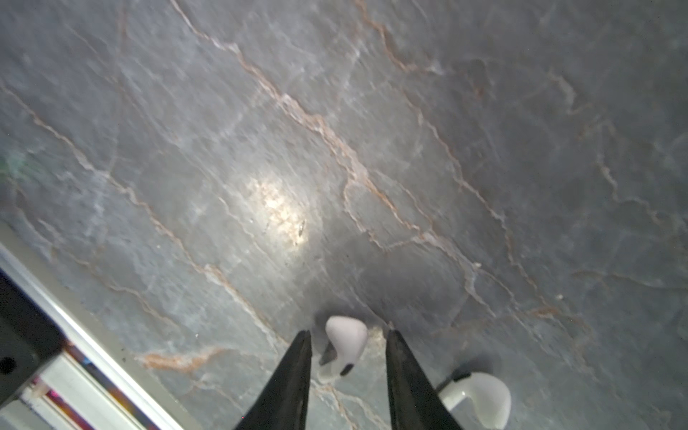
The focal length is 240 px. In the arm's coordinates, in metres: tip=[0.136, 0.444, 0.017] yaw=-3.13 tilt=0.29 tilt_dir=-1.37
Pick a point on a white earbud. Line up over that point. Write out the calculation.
White earbud: pixel (481, 387)
Where the gripper would land: (347, 343)
Error right in the picture ≈ 0.053 m
Error up in the picture ≈ -0.015 m
Picture right, in the arm's axes = (cos(yaw), sin(yaw)) = (cos(-3.13), sin(-3.13)) = (-1.000, -0.012)
Picture up, in the arm's axes = (-sin(yaw), cos(yaw)) = (0.012, -1.000)
Move = error right * picture right + error up * picture up = 0.053 * (-1.000, -0.012) + (-0.015) * (0.012, -1.000) = (-0.053, 0.014) m
Target = tip + move = (0.136, 0.444) + (-0.053, 0.014) = (0.083, 0.458) m
Length of the move = sqrt((-0.053)^2 + 0.014^2) = 0.055 m
Lined up before moving (within 0.02 m)? 0.055 >= 0.02, so no
